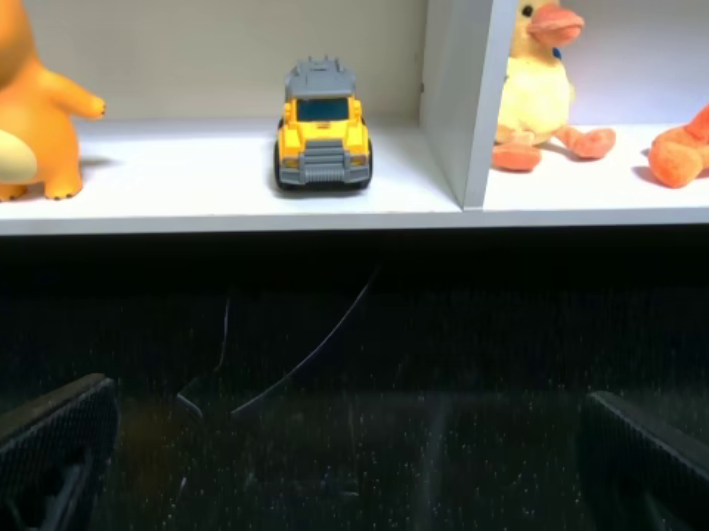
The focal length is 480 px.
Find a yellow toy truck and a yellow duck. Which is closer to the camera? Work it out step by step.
Yellow toy truck: pixel (324, 142), depth ≈ 28.6 cm
Yellow duck: pixel (536, 89), depth ≈ 33.7 cm
Comparison: 28.6 < 33.7
Answer: yellow toy truck
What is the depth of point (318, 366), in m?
0.315
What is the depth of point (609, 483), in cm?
7.7
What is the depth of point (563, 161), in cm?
34.6
